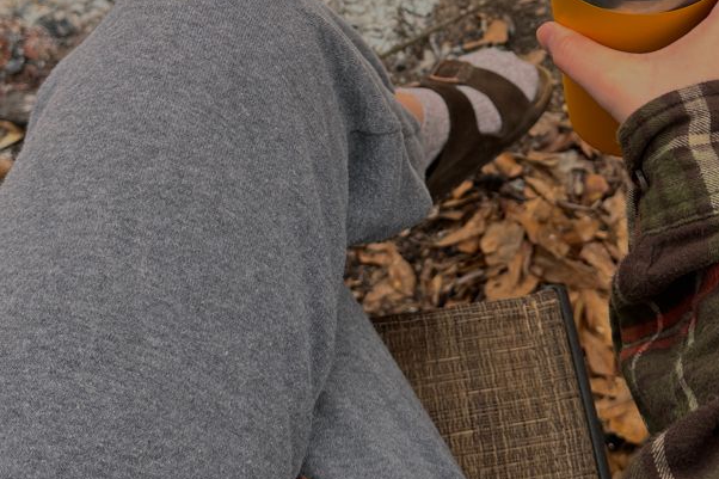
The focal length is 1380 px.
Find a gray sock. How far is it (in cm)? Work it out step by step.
Location: (478, 100)
Opposite edges: (421, 134), (527, 61)
Size in the image = √((527 − 421)² + (134 − 61)²) = 129 px
True size ≈ 10.6 cm
Depth = focal length × true size / size in the image = 1380 × 10.6 / 129 = 113.4 cm
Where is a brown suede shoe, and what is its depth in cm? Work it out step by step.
Location: (466, 127)
Opposite edges: (429, 192), (540, 65)
Size in the image = √((540 − 429)² + (192 − 65)²) = 169 px
True size ≈ 14.0 cm
Depth = focal length × true size / size in the image = 1380 × 14.0 / 169 = 114.3 cm
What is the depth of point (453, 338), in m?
0.890
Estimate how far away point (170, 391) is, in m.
0.697
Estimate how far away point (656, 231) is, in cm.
68.1
